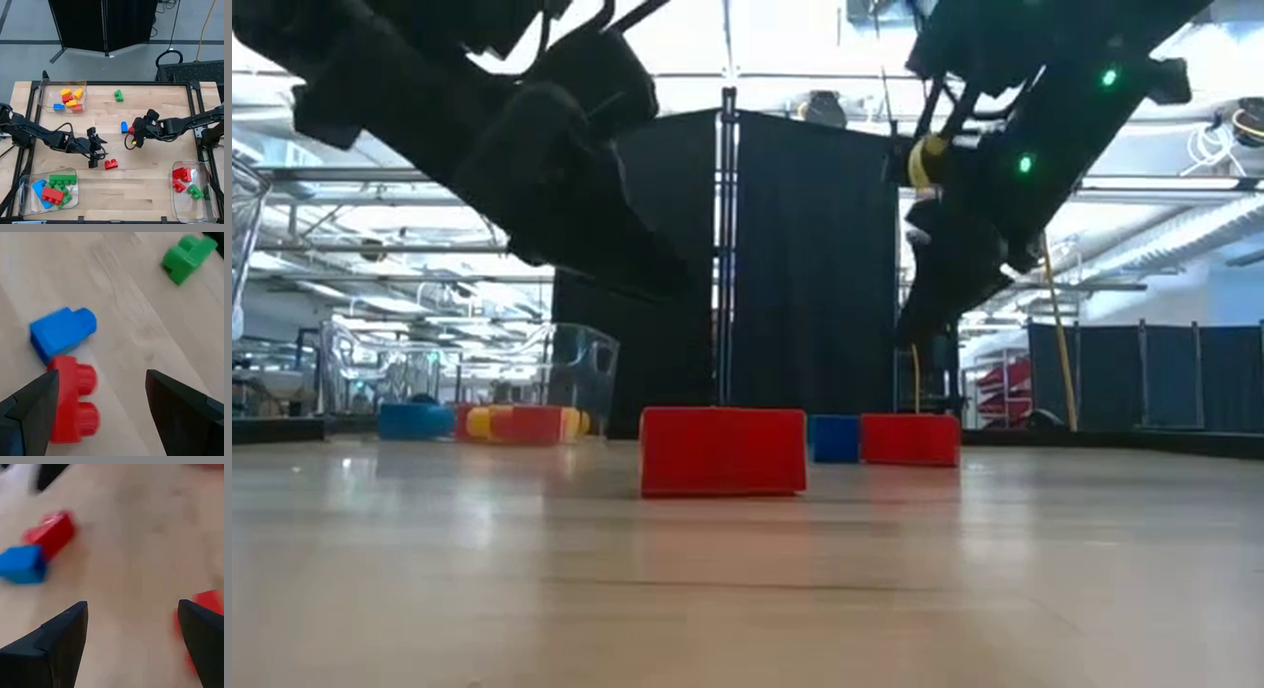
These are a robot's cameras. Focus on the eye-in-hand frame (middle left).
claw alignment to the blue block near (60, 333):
Left 2.9 centimetres, then up 0.0 centimetres
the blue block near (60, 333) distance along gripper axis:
6.7 centimetres
